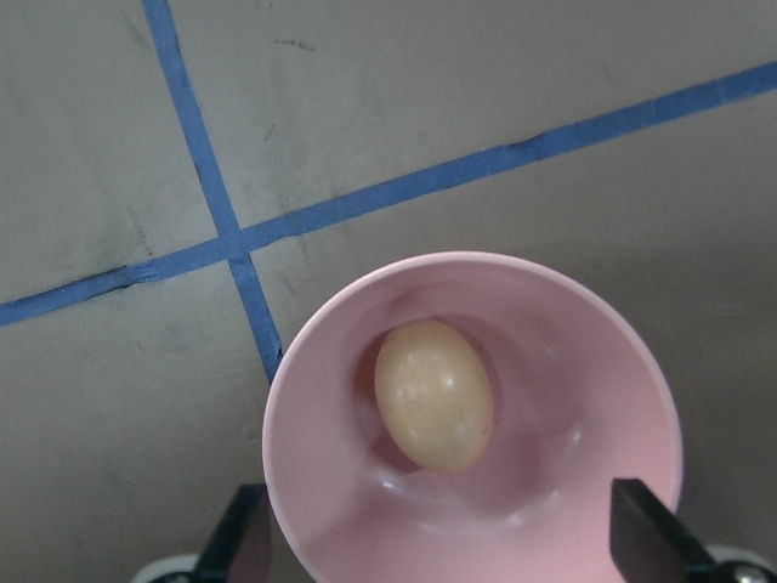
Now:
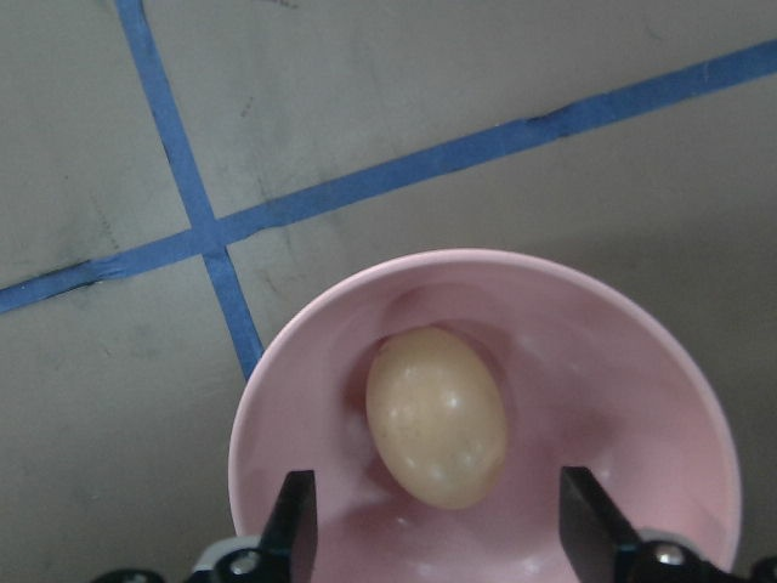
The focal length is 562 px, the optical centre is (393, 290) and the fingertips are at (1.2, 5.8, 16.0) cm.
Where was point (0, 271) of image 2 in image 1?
[43, 275]
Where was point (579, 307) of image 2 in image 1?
[554, 300]
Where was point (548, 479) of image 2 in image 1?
[529, 447]
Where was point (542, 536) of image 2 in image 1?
[525, 495]
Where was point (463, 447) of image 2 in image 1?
[457, 419]
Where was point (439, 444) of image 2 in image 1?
[438, 417]
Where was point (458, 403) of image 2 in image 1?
[453, 383]
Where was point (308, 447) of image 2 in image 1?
[324, 426]
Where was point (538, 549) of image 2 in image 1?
[522, 506]
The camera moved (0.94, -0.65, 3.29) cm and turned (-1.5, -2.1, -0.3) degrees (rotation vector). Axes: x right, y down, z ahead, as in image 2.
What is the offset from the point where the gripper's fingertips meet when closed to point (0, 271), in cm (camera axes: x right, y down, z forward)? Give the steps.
In image 1: (43, 275)
Lens distortion: small
Without the rotation = (43, 275) rotated by (1.5, 2.1, 0.3) degrees = (71, 259)
Parallax in x = 71 − 0 = 71 px
Pixels from centre = 71 − 393 = -322 px
Depth = (focal length × move right − pixels from centre × move ahead) ÷ parallax = (562 × 0.94 − (-322) × 3.29) ÷ 71 = (528.28 − (-1059.38)) ÷ 71 = 1587.66 ÷ 71 = 22.4 cm
Right of the camera = (x − centre x) × depth ÷ focal length = (0 − 393) × 22.4 ÷ 562 = -15.7 cm
Down from the camera = (y − centre y) × depth ÷ focal length = (271 − 290) × 22.4 ÷ 562 = -0.8 cm
Offset = (right, down, depth) − fingertips = (-15.7, -0.8, 22.4) − (1.2, 5.8, 16.0) = (-16.9, -6.6, 6.4) cm
Would the fingertips close on that exact spot? no
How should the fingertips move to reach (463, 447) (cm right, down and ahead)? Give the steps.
In image 1: (457, 419)
Lens distortion: small
Without the rotation = (457, 419) rotated by (1.5, 2.1, 0.3) degrees = (477, 405)
Parallax in y = 405 − 447 = -42 px
Pixels from centre = 405 − 290 = 115 px
Depth = (focal length × move down − pixels from centre × move ahead) ÷ parallax = (562 × (-0.65) − 115 × 3.29) ÷ (-42) = (-365.3 − 378.35) ÷ (-42) = -743.65 ÷ (-42) = 17.7 cm
Right of the camera = (x − centre x) × depth ÷ focal length = (463 − 393) × 17.7 ÷ 562 = 2.2 cm
Down from the camera = (y − centre y) × depth ÷ focal length = (447 − 290) × 17.7 ÷ 562 = 4.9 cm
Offset = (right, down, depth) − fingertips = (2.2, 4.9, 17.7) − (1.2, 5.8, 16.0) = (1.0, -0.9, 1.7) cm
Would the fingertips close on that exact spot? no
